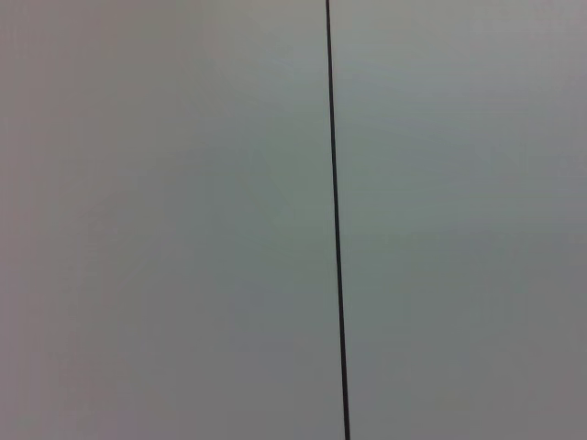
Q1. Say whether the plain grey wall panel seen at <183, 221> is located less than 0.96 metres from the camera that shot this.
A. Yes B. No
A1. A

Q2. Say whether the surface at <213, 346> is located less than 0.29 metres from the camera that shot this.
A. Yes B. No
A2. B

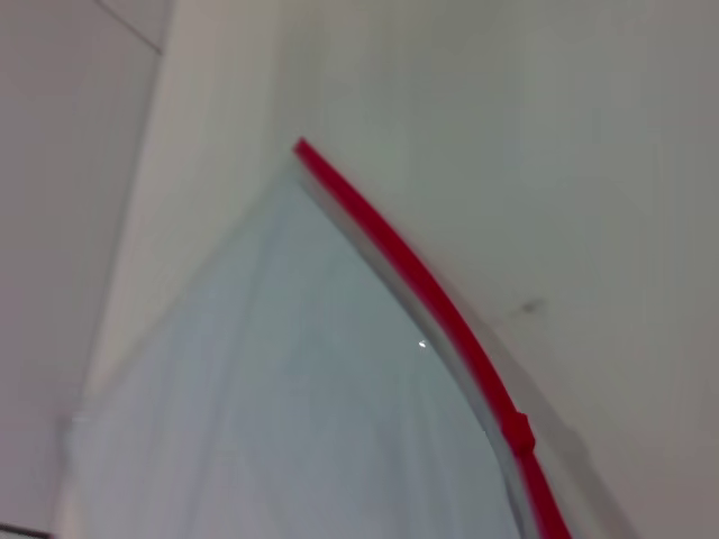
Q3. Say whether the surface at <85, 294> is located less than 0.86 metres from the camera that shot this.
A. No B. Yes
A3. B

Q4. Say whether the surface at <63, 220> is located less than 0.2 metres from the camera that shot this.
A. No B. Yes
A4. A

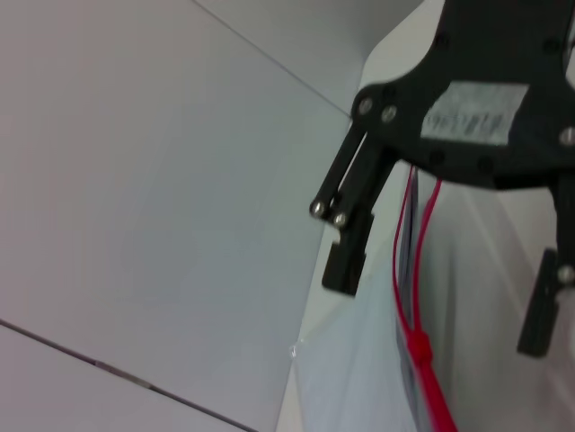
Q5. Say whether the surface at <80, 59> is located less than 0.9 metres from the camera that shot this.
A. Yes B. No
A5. A

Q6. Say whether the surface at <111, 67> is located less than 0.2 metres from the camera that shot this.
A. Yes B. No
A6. B

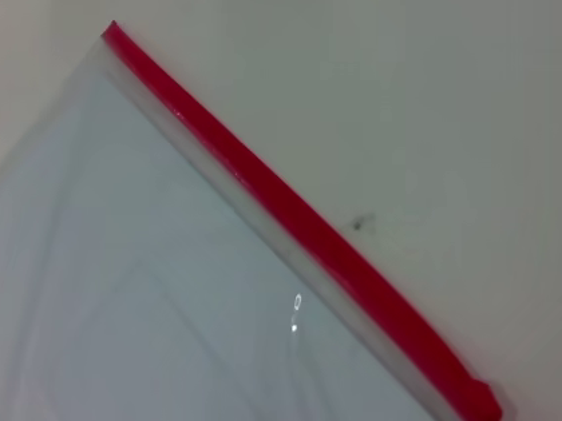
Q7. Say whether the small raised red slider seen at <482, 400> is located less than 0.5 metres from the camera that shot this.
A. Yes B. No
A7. A

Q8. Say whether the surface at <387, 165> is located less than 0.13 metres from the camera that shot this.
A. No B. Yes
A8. A

